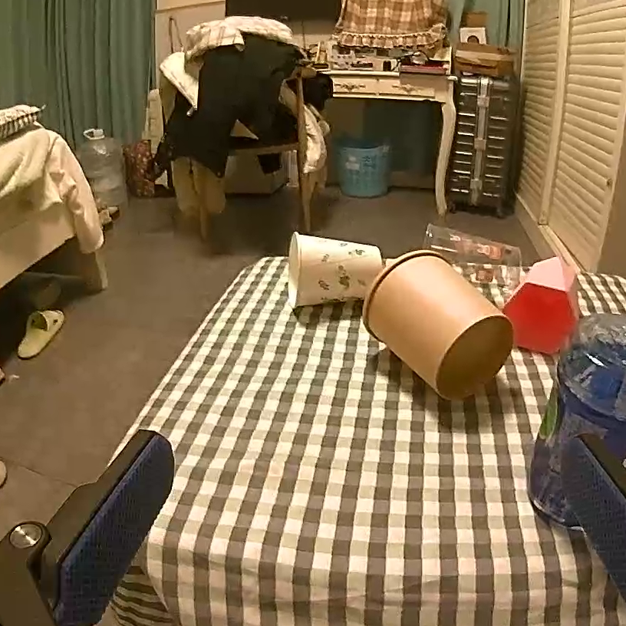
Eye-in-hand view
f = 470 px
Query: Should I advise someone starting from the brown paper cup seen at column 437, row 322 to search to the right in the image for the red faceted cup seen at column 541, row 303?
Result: yes
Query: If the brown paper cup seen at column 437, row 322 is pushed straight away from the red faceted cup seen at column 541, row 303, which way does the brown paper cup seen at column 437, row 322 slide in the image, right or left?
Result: left
